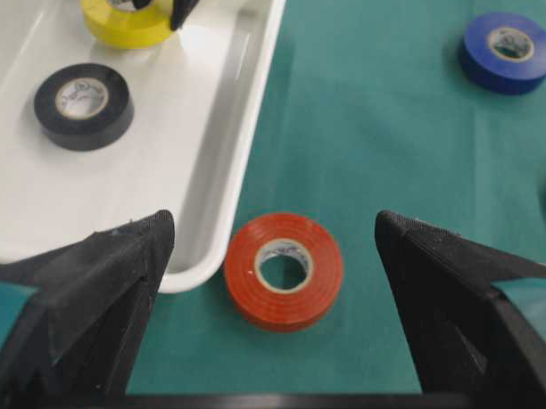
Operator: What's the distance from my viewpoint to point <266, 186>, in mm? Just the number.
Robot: 402
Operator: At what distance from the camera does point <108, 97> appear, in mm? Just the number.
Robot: 406
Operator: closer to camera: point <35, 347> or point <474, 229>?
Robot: point <35, 347>
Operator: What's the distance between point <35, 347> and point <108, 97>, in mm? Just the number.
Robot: 342
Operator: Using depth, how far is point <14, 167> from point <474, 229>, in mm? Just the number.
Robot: 325
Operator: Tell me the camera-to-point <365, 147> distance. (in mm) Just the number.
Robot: 422
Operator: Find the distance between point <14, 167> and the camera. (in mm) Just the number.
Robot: 399
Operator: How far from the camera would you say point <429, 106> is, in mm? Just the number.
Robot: 443
